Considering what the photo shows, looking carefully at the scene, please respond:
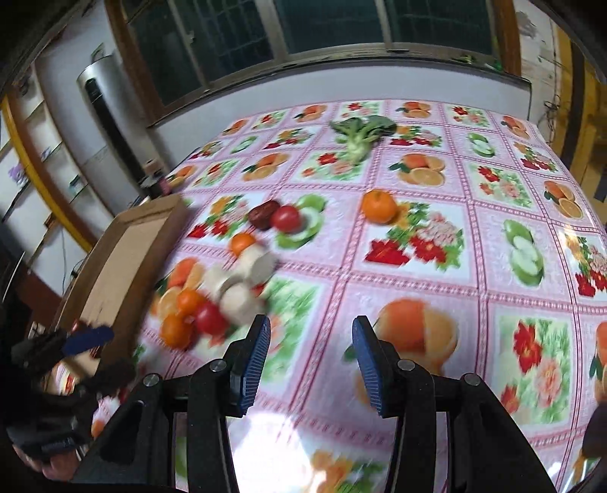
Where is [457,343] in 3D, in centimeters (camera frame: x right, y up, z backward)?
(10.9, -6.0, -13.9)

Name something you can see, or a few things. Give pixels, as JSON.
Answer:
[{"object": "tall air conditioner", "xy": [106, 121]}]

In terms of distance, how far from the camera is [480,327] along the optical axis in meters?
0.139

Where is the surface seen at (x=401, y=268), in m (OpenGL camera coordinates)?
(0.079, -0.006, -0.190)

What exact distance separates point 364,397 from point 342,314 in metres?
0.068

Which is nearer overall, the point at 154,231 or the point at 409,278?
the point at 409,278

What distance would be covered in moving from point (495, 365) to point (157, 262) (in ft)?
1.224

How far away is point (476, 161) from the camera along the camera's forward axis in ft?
0.863

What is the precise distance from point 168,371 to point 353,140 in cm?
37.2

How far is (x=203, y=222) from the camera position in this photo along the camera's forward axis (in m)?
0.311

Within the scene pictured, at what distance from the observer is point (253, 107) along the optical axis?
123.6cm

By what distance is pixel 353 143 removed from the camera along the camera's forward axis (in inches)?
11.96

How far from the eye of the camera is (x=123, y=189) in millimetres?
1610

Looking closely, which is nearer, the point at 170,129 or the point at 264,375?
the point at 264,375

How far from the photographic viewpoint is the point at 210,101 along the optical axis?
1253 mm

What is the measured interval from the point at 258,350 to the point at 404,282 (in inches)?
5.35

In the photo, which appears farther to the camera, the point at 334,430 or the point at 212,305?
the point at 212,305

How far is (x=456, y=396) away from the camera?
0.062 metres
